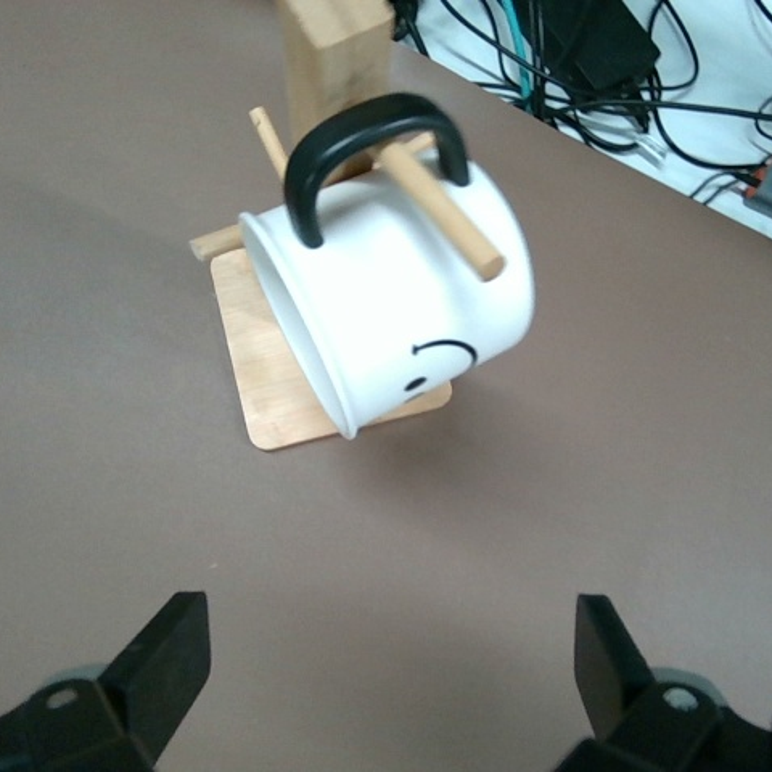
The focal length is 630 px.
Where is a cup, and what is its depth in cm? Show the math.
Pixel: (385, 314)
Endpoints: (315, 129), (454, 375)
Span in the image = √((454 - 315)² + (375 - 129)²) = 283 px
Real span ≈ 9.9 cm
Depth = focal length × real span / span in the image = 630 × 9.9 / 283 = 22.0 cm
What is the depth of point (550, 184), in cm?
55.9
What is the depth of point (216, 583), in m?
0.46
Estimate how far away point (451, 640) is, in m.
0.47
